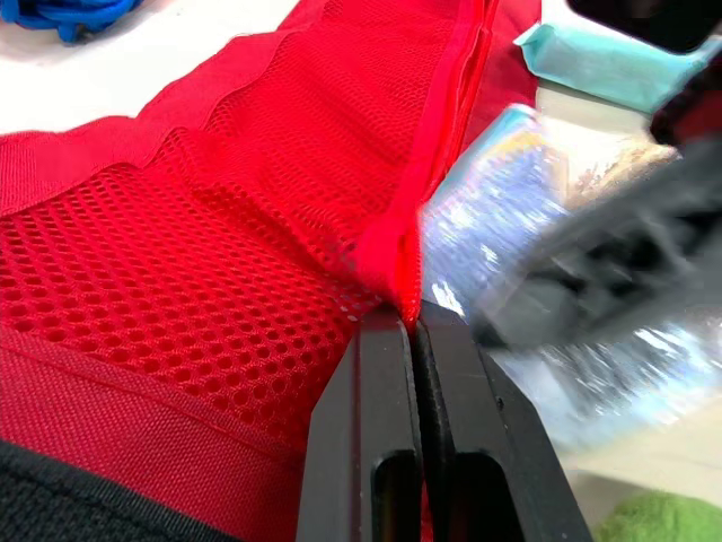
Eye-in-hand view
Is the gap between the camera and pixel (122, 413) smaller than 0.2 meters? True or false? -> True
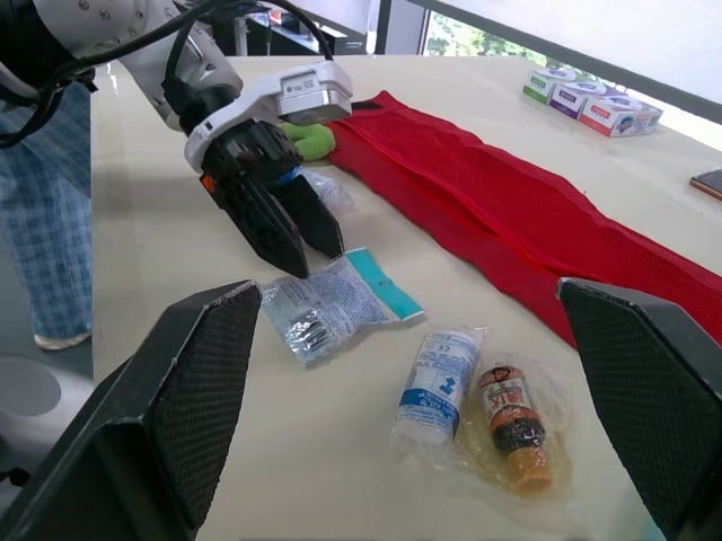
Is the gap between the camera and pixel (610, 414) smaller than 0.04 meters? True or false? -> False
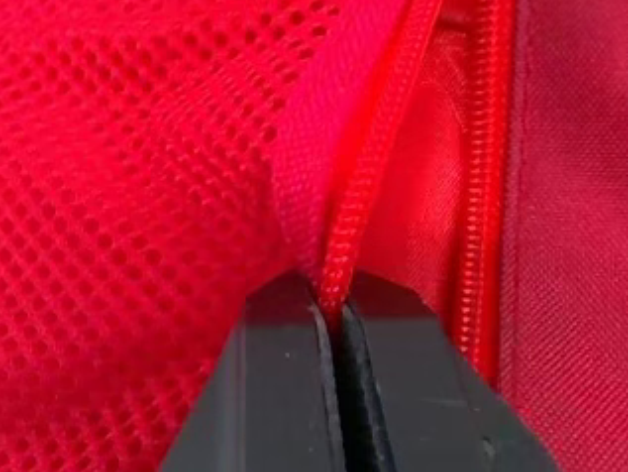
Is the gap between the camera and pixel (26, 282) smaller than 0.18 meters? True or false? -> True
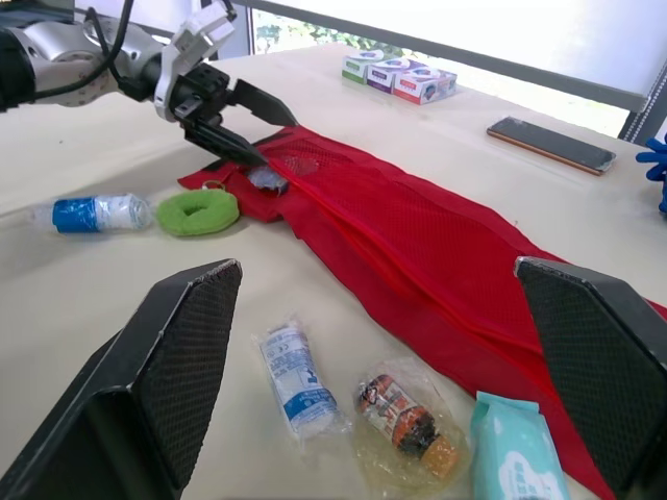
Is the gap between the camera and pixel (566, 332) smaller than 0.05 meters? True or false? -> False
